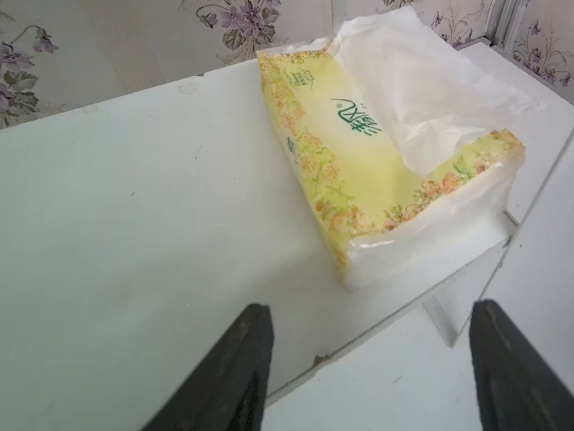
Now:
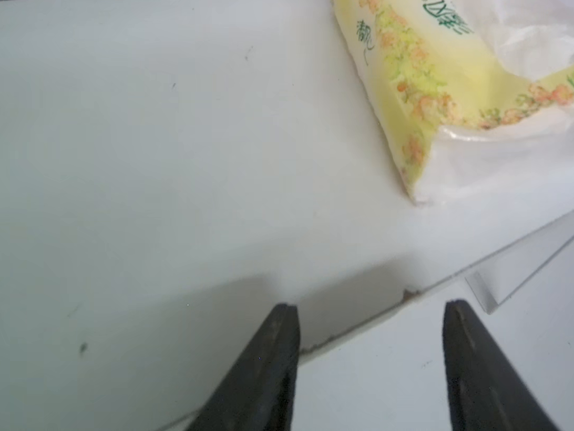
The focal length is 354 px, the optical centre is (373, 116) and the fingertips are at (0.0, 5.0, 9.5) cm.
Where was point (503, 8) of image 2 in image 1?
[402, 105]
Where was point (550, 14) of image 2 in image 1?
[440, 103]
